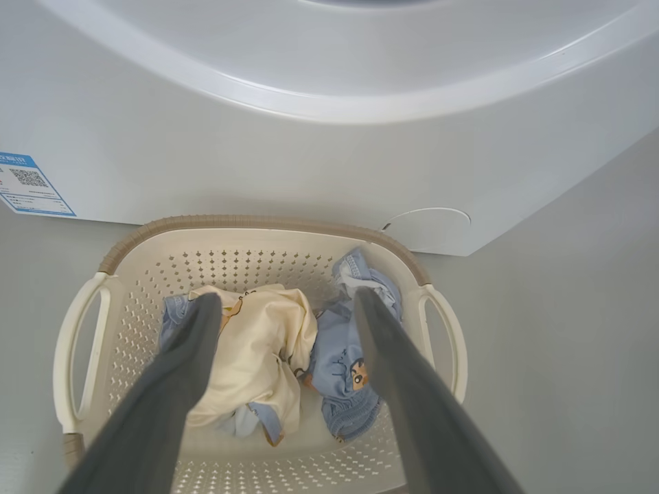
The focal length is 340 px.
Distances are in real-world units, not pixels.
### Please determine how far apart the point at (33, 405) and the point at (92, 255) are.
about 14.0 centimetres

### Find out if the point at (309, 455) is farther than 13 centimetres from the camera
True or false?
true

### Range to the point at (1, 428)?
about 25.5 centimetres

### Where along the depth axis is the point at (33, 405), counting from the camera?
about 26.9 centimetres

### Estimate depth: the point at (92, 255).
about 31.6 centimetres

